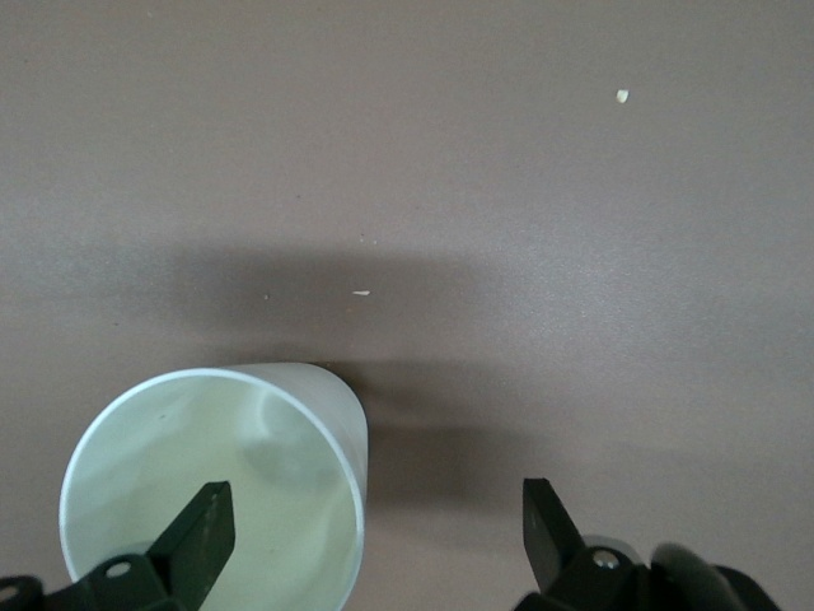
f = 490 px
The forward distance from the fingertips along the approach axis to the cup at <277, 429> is 0.037 m.
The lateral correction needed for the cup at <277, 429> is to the left.
